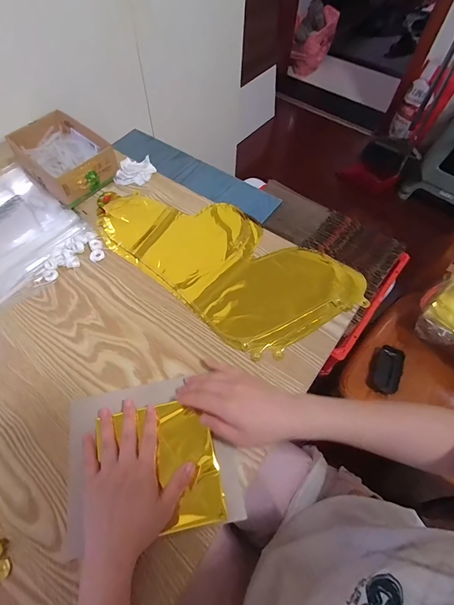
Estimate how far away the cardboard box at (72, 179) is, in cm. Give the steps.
Opposite edges: (28, 124), (103, 187)
True span: about 18.7 cm
Span in the image = sqrt((103 - 28)^2 + (187 - 124)^2) = 98 px
Focal length: about 330 px
Depth = focal length * true span / span in the image = 330 * 18.7 / 98 = 63.0 cm
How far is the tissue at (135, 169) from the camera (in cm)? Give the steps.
Opposite edges: (116, 172), (156, 172)
True span: about 7.9 cm
Span in the image = 156 - 116 = 40 px
Depth = focal length * true span / span in the image = 330 * 7.9 / 40 = 65.2 cm
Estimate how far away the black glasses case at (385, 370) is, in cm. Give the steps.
Opposite edges: (392, 346), (378, 393)
True span: about 11.2 cm
Span in the image = sqrt((392 - 378)^2 + (393 - 346)^2) = 49 px
Depth = focal length * true span / span in the image = 330 * 11.2 / 49 = 75.4 cm
